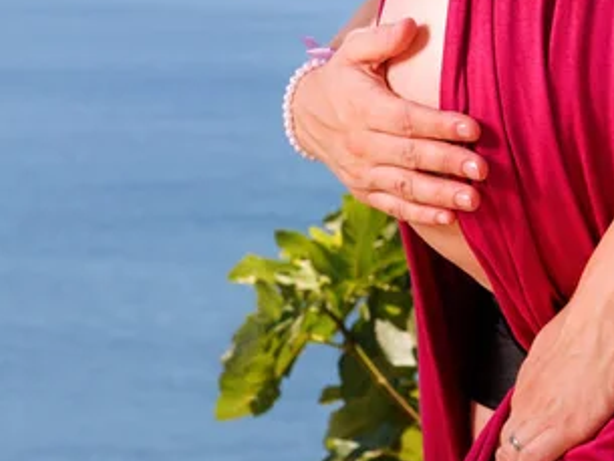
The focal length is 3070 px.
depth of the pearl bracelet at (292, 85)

It's roughly 164.7 cm from the lens.

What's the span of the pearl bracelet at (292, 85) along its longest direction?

around 5.9 cm

